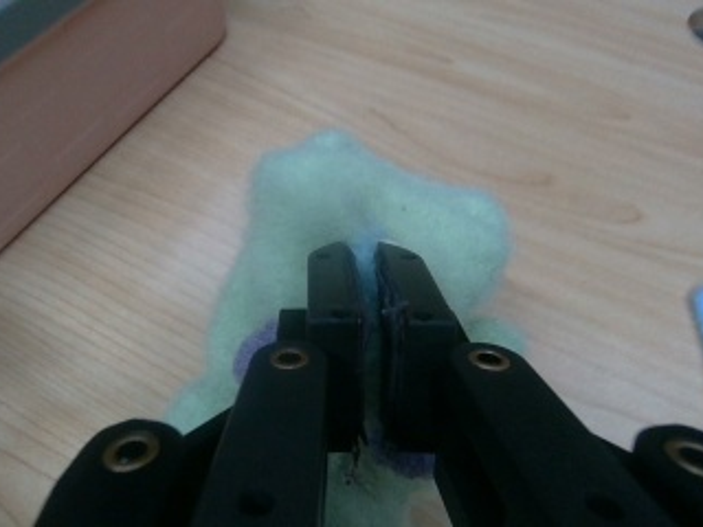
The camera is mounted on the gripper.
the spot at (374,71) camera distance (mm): 270
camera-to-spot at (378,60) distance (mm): 275
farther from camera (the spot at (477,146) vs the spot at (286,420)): spot at (477,146)
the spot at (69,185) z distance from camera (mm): 220
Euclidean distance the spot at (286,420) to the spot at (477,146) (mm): 217
